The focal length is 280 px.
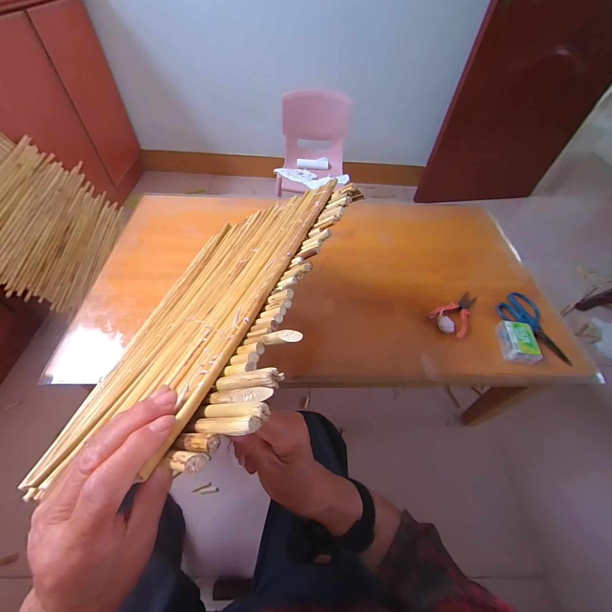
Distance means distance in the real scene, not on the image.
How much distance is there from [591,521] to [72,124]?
6.632 feet

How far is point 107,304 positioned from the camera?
609 mm

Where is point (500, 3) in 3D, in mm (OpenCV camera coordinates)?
(663, -1028, 968)

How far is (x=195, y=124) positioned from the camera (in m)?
1.659

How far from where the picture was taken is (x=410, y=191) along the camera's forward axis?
1446 mm

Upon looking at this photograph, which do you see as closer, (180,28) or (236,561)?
(236,561)

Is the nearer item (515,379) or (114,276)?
(515,379)

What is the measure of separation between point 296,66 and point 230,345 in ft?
5.802

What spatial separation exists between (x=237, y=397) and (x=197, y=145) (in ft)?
6.395

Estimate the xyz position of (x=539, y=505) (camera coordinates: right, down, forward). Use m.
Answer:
(0.630, 0.537, 0.767)

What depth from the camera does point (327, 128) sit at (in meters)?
1.174

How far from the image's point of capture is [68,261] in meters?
0.942

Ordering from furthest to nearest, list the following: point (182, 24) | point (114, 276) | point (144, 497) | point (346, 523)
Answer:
point (182, 24) → point (114, 276) → point (346, 523) → point (144, 497)

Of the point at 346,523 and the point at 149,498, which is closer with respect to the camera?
the point at 149,498

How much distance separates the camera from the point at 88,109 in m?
1.120

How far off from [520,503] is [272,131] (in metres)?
1.946

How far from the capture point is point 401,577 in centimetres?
28.8

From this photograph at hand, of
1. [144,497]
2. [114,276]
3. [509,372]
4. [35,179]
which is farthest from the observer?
[35,179]

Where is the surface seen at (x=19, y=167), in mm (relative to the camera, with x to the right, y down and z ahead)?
(-839, -407, 834)

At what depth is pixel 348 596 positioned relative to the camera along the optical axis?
299 mm

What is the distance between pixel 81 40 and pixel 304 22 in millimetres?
946

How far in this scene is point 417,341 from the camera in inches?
23.49

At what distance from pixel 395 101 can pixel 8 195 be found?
1.543 metres
